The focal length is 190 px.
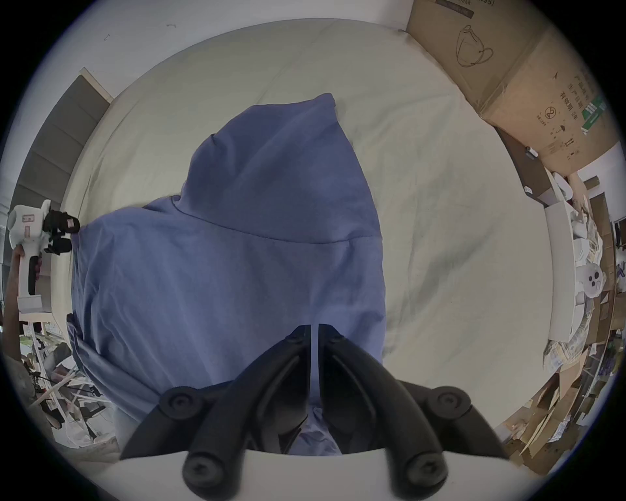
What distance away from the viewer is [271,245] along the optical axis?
0.533ft

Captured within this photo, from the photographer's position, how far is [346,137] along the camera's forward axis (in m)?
0.177

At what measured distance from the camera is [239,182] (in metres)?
0.169

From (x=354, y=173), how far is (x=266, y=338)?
0.570 ft

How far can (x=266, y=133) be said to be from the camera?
0.580ft

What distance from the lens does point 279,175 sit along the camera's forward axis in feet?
0.555

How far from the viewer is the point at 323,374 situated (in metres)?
0.083

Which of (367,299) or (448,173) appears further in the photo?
(448,173)

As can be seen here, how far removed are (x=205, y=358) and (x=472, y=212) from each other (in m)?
0.340

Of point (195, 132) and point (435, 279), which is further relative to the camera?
point (195, 132)

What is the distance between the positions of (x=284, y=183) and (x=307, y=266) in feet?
0.270

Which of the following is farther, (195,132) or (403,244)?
(195,132)

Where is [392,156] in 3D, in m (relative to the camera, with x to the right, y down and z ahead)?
(0.086, -0.102, 0.173)

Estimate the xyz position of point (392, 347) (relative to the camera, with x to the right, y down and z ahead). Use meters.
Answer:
(0.072, 0.088, 0.143)

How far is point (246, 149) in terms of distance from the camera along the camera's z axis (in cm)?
17.5

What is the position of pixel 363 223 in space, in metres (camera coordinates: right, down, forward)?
(0.045, -0.024, 0.160)

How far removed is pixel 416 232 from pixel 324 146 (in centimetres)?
12.7

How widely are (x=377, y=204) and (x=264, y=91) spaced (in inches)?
9.04

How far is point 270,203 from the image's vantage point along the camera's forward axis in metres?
0.166

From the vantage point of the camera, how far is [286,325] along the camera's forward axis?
0.491 feet

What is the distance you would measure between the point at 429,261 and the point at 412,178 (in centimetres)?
8.8
